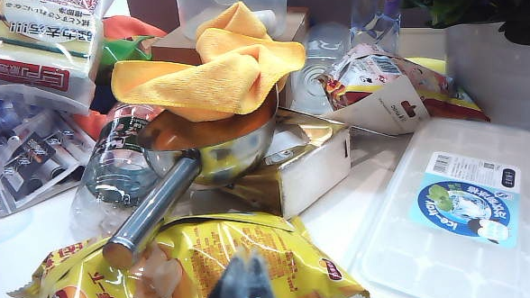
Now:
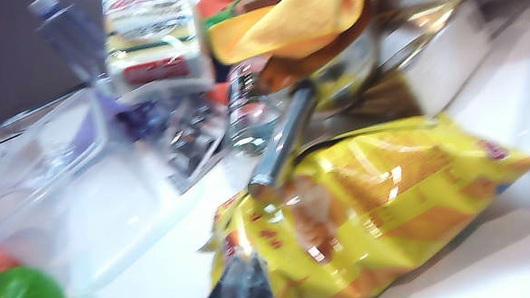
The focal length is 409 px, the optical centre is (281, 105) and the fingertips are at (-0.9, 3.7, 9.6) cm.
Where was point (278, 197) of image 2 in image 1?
[131, 263]
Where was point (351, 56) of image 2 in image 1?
[244, 143]
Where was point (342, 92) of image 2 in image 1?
[222, 172]
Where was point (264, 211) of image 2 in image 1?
[108, 272]
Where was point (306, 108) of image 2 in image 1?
[186, 179]
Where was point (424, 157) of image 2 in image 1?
[276, 260]
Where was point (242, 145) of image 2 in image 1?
[103, 190]
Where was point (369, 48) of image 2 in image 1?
[260, 140]
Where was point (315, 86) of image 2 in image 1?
[201, 160]
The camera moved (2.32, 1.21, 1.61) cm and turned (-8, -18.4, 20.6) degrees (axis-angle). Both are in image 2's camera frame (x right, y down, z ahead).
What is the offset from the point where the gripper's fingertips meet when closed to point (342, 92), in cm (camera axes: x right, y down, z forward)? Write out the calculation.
Same point in image 1: (222, 172)
Lens distortion: small
With the camera's turn undone = (222, 172) rotated by (8, 18.4, -20.6) degrees = (369, 108)
Parallax in x = 369 - 342 = 27 px
Pixels from centre = 369 - 281 = 88 px
Depth = (focal length * move right - pixels from centre * move ahead) / parallax = (409 * 2.32 - 88 * 1.61) / 27 = (948.88 - 141.68) / 27 = 807.2 / 27 = 29.9 cm
Right of the camera = (x - centre x) * depth / focal length = (342 - 281) * 29.9 / 409 = 4.5 cm
Down from the camera = (y - centre y) * depth / focal length = (92 - 105) * 29.9 / 409 = -1.0 cm
From the fingertips = (right, down, depth) - fingertips = (4.5, -1.0, 29.9) - (-0.9, 3.7, 9.6) = (5.4, -4.7, 20.3) cm
Would the fingertips close on that exact spot? no
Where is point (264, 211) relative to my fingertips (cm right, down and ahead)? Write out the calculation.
Same point in image 1: (108, 272)
Lens distortion: small
With the camera's turn undone = (108, 272) rotated by (8, 18.4, -20.6) degrees = (302, 224)
Parallax in x = 302 - 264 = 38 px
Pixels from centre = 302 - 281 = 21 px
Depth = (focal length * move right - pixels from centre * move ahead) / parallax = (409 * 2.32 - 21 * 1.61) / 38 = (948.88 - 33.81) / 38 = 915.07 / 38 = 24.1 cm
Right of the camera = (x - centre x) * depth / focal length = (264 - 281) * 24.1 / 409 = -1.0 cm
Down from the camera = (y - centre y) * depth / focal length = (211 - 105) * 24.1 / 409 = 6.2 cm
From the fingertips = (right, down, depth) - fingertips = (-1.0, 6.2, 24.1) - (-0.9, 3.7, 9.6) = (-0.1, 2.5, 14.5) cm
Would the fingertips close on that exact spot? no
